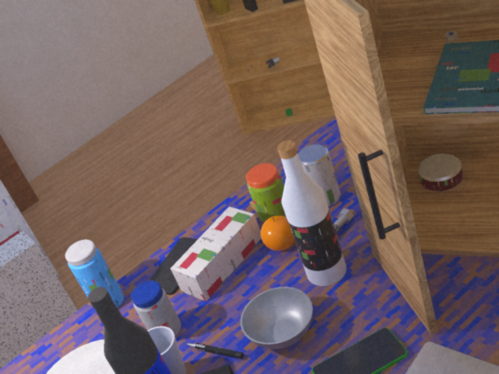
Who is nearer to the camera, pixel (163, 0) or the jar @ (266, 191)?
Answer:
The jar @ (266, 191).
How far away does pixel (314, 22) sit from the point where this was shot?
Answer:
Approximately 3.9 feet.
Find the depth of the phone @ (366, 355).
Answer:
Approximately 4.3 feet.
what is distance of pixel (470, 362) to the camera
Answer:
Approximately 4.1 feet.
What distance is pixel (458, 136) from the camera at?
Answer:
Approximately 5.2 feet.
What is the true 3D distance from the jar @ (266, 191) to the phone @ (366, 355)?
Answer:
Approximately 1.4 feet.
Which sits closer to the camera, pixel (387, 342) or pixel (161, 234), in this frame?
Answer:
Pixel (387, 342).
